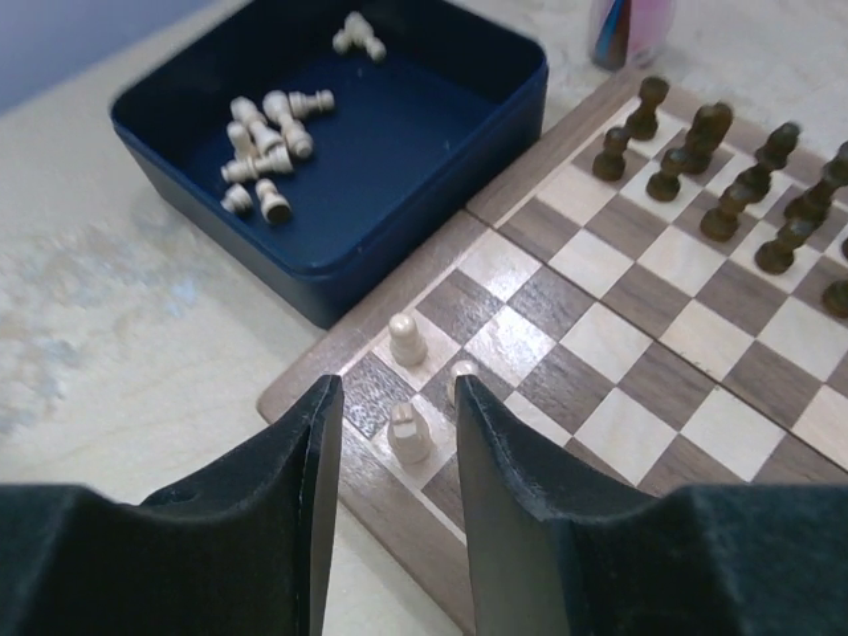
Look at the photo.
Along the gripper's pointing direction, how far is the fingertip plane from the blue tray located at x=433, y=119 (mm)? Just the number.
246

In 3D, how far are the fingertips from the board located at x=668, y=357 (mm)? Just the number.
152

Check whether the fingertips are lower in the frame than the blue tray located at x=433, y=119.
yes

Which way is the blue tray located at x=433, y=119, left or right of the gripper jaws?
right

